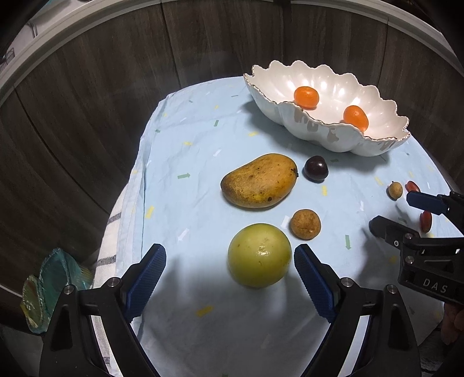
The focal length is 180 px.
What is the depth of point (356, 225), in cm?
14.8
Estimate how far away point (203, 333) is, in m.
0.107
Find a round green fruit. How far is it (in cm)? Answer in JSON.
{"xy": [259, 255], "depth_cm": 10.6}
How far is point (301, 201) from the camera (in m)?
0.171
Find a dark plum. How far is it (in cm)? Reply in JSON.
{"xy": [315, 168], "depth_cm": 17.5}
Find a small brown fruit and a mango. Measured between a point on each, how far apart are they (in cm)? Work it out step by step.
Small brown fruit: at (305, 224), depth ≈ 13.7 cm
Mango: at (259, 181), depth ≈ 15.2 cm
Offset across the image ≈ 5.2 cm
Depth offset = 15.2 - 13.7 = 1.5 cm
Total distance = √(offset across the image² + depth offset²) = √(5.2² + 1.5²) = 5.4 cm
